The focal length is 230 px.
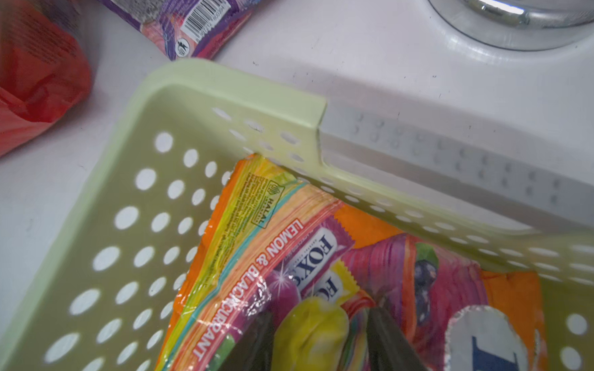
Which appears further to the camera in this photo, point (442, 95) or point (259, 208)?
point (442, 95)

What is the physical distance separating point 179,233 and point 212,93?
7.7 cm

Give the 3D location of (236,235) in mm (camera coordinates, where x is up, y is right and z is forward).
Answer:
(-24, -30, 115)

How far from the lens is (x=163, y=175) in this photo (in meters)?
0.105

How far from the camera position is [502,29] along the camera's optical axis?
0.141m

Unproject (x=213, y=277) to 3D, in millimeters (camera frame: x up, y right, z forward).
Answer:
(-44, -42, 113)

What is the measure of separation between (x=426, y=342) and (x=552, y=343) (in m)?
0.063

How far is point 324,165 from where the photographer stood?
0.097 m

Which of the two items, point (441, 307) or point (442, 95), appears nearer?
point (441, 307)

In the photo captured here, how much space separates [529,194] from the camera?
0.062 metres

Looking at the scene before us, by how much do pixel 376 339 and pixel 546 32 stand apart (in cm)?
20.4

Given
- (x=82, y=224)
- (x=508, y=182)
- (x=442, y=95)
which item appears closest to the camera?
(x=508, y=182)

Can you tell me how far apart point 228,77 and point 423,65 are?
0.140 metres

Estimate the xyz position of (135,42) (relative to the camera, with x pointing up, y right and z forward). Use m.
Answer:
(0.103, -0.125, 0.179)

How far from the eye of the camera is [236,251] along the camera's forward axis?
113 millimetres

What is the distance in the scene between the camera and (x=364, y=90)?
155 millimetres

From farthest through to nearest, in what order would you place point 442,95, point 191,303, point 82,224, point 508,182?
point 442,95
point 191,303
point 82,224
point 508,182

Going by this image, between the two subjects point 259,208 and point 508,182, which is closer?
point 508,182

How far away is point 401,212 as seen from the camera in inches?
4.19

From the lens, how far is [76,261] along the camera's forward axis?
0.086 meters

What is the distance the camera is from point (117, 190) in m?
0.091

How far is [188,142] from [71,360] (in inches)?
3.79

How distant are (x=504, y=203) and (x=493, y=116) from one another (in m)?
0.111
